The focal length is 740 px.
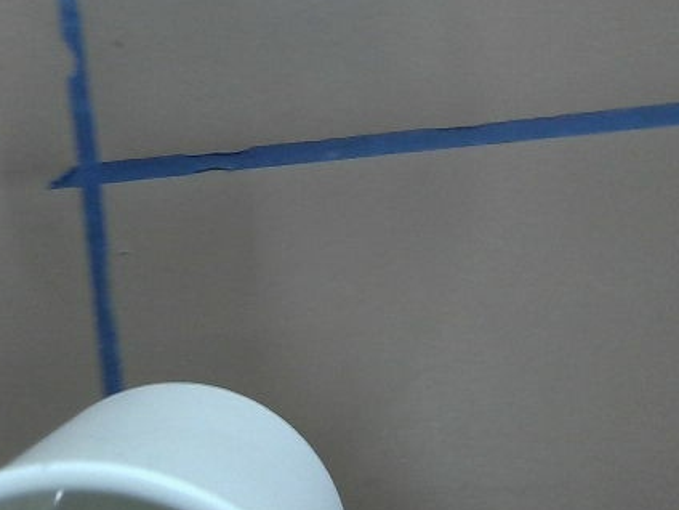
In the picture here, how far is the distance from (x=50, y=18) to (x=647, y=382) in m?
0.318

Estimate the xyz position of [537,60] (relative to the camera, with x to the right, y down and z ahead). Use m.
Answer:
(0.088, -0.087, 0.337)

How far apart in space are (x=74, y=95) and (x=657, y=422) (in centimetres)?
30.4

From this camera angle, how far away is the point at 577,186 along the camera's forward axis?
34.2 centimetres

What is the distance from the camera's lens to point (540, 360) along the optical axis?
346mm

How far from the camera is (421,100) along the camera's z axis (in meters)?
0.336

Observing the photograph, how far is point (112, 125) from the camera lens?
1.082ft

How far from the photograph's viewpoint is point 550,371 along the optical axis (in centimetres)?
34.7

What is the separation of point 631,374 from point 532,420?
0.162 feet

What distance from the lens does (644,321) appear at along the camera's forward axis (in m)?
0.347

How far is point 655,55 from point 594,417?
0.165m

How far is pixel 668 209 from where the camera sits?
13.56 inches

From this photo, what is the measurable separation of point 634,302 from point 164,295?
21.4 cm

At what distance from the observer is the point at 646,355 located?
34.8cm

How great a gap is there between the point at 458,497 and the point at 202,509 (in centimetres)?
23.0

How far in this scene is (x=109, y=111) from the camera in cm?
32.9

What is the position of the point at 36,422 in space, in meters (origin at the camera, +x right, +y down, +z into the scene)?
(-0.141, 0.078, 0.337)

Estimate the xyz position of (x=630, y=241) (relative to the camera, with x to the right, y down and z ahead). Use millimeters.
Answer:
(130, -6, 344)
